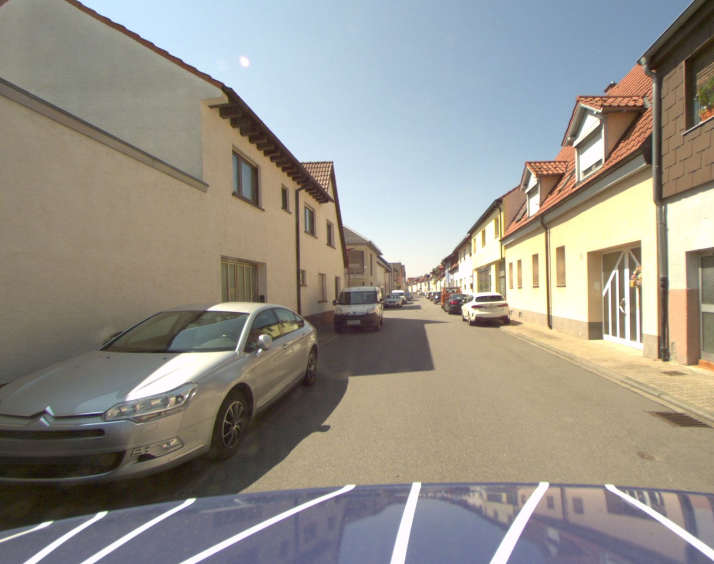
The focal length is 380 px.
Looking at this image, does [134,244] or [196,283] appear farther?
[196,283]

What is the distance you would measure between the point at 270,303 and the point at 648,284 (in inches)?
395

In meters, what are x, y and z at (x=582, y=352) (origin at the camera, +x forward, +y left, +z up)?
(8.76, -5.78, -1.79)

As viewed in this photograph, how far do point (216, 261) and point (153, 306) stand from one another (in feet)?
7.45

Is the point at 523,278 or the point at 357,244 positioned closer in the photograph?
the point at 523,278

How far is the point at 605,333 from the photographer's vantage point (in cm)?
941

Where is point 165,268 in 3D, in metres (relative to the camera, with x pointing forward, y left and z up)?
(7.48, 3.35, 0.23)

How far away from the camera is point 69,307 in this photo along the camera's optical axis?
563 cm

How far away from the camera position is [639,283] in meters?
7.47

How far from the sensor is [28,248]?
16.9 ft

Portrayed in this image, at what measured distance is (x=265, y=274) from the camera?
11.9 meters

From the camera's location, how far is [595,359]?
789cm

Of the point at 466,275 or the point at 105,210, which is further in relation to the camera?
the point at 466,275

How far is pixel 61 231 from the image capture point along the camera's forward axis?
556 centimetres

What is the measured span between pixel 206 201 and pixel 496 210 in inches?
679

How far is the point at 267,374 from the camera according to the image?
479 cm

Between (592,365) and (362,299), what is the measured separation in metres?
12.4

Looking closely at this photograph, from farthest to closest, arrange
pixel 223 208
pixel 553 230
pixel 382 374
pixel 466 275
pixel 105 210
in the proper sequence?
pixel 466 275
pixel 553 230
pixel 223 208
pixel 382 374
pixel 105 210

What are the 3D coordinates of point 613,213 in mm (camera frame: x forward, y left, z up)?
(8147, -6118, 1641)

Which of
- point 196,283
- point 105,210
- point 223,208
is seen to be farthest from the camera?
point 223,208

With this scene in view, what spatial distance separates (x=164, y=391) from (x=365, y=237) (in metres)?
30.7

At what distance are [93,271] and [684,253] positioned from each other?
31.0 feet

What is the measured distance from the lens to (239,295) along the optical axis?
10.8 meters
